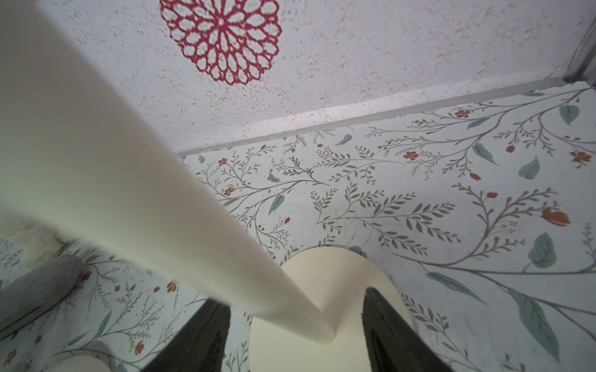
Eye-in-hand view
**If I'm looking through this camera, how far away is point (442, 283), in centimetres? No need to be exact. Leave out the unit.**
18

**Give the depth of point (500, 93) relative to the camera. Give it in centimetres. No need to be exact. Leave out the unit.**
28

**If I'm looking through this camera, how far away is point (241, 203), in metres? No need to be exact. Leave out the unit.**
0.30

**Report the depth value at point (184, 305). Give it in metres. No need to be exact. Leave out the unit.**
0.24

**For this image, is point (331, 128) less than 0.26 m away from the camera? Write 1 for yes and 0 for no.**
0

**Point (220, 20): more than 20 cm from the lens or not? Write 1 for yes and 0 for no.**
1

